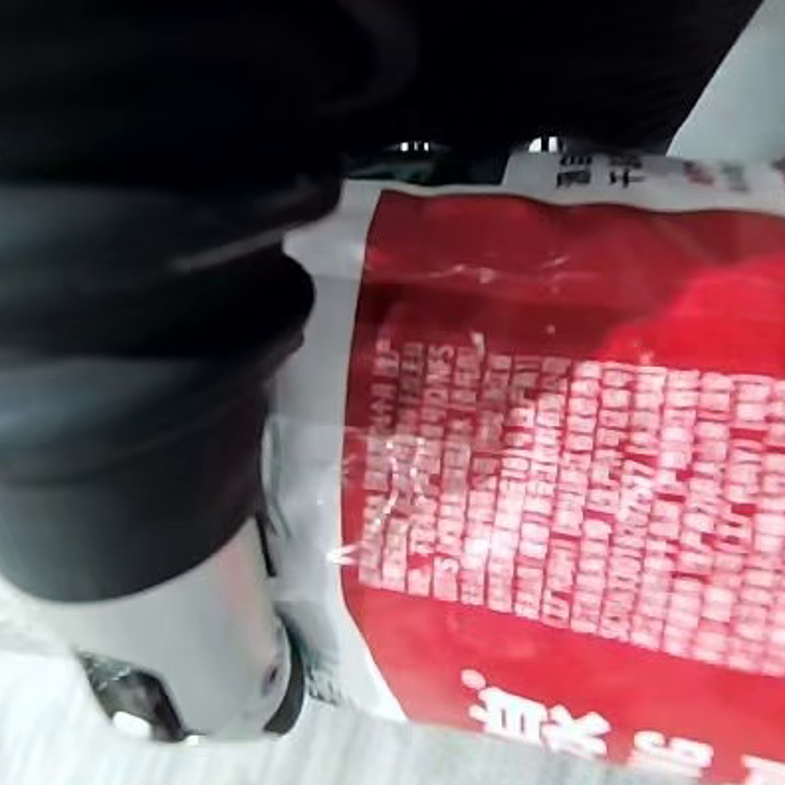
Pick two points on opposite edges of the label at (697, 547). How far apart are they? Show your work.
Real size ≈ 8.0 cm
Edge pixels: (683, 770), (723, 170)
Size in the image = √((723 − 683)² + (770 − 170)²) = 601 px
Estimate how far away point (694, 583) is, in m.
0.071
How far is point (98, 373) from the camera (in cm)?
5.2
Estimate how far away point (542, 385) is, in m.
0.072
